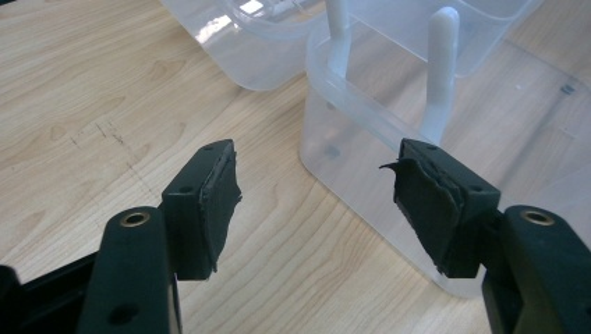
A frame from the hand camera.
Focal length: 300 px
If I'm looking through this camera, how far away is point [261, 84]? (Unit: centimeters) A rough figure will do. Tell me briefly. It's 26cm away.
how far is point [219, 287] from point [347, 125] in real life
(Unit: centimeters) A rough figure will do. Tell me briefly. Just about 13cm.
Based on this photo, what's the distance between point [261, 84] and point [204, 80]? (Unit: centimeters) A rough figure will do. Tell me briefly. Straight line: 6cm.
What's the distance between point [413, 280] and point [215, 217]? (Unit: centimeters) A rough figure will do. Tell me briefly. It's about 17cm.
How far is point [204, 80] from me, looking through this camera? (Unit: centimeters) A rough figure will do. Tell me briefly. That's 28cm.
What distance separates point [215, 217] from the camera? (Unit: centimeters) A rough figure will do. Tell me briefly. It's about 8cm away.
